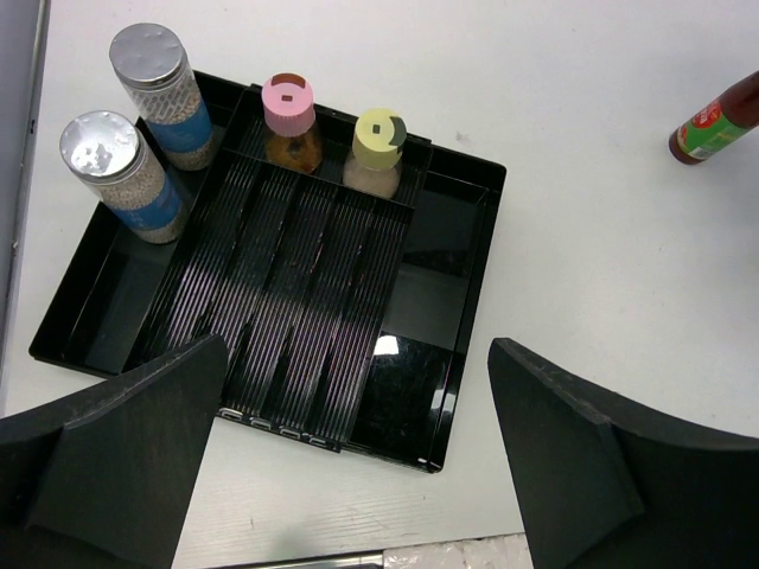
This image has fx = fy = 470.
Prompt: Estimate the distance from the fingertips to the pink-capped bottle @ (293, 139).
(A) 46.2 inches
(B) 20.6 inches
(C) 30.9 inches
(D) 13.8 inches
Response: D

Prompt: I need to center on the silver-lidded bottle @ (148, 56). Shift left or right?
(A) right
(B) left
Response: B

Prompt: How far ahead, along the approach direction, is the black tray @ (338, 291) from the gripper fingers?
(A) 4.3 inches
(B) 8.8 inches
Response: B

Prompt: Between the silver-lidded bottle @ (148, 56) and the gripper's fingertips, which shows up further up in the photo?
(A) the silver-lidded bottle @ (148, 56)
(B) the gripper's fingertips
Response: A

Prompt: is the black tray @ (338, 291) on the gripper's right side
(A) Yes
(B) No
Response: B

